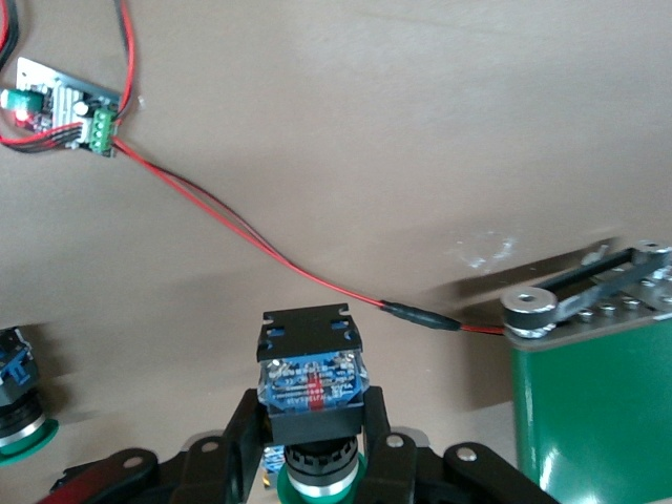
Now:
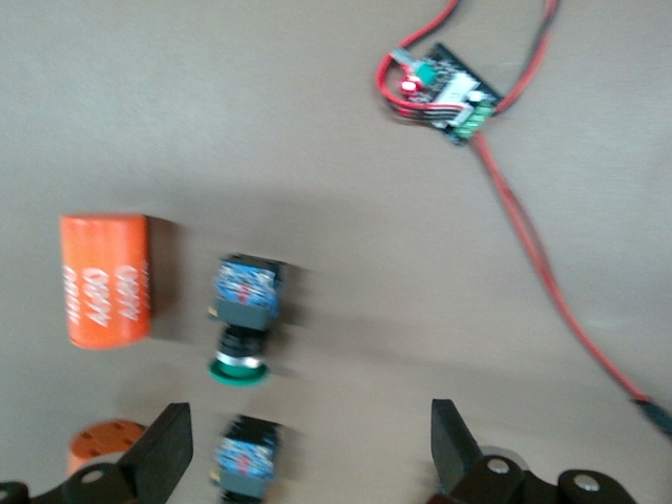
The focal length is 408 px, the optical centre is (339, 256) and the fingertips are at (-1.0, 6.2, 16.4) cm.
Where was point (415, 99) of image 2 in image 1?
[39, 126]
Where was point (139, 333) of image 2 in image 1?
out of view
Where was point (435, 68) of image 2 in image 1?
[28, 91]
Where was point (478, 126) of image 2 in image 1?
[107, 134]
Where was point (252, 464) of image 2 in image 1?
out of view
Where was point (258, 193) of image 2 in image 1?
out of view
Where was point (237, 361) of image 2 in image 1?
[15, 437]
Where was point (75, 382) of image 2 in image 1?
out of view
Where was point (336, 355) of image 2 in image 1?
[118, 381]
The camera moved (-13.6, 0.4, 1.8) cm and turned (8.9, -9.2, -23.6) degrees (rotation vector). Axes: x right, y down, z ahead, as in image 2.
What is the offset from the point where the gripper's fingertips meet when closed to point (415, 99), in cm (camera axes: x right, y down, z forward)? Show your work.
Match in image 1: (39, 126)
Lens distortion: small
With the camera's turn undone = (39, 126) rotated by (-8.9, 9.2, 23.6) degrees = (193, 118)
Parallax in x = 193 - 415 = -222 px
Pixels from centre = 193 - 339 = -146 px
Depth = (focal length * move right - pixels from centre * move ahead) / parallax = (408 * (-13.6) - (-146) * 1.8) / (-222) = (-5548.8 - (-262.8)) / (-222) = -5286 / (-222) = 23.8 cm
Right of the camera = (x - centre x) * depth / focal length = (415 - 339) * 23.8 / 408 = 4.4 cm
Down from the camera = (y - centre y) * depth / focal length = (99 - 256) * 23.8 / 408 = -9.2 cm
From the fingertips = (right, down, depth) - fingertips = (4.4, -9.2, 23.8) - (-1.0, 6.2, 16.4) = (5.4, -15.4, 7.4) cm
Between the fingers? no
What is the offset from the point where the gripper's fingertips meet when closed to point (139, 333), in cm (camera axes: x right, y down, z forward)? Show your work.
Match in image 1: out of view, so can't triangulate
Depth ~ 26.7 cm
Right of the camera = (x - centre x) * depth / focal length = (139 - 339) * 26.7 / 408 = -13.1 cm
Down from the camera = (y - centre y) * depth / focal length = (333 - 256) * 26.7 / 408 = 5.0 cm
From the fingertips = (right, down, depth) - fingertips = (-13.1, 5.0, 26.7) - (-1.0, 6.2, 16.4) = (-12.1, -1.2, 10.3) cm
Between the fingers? no
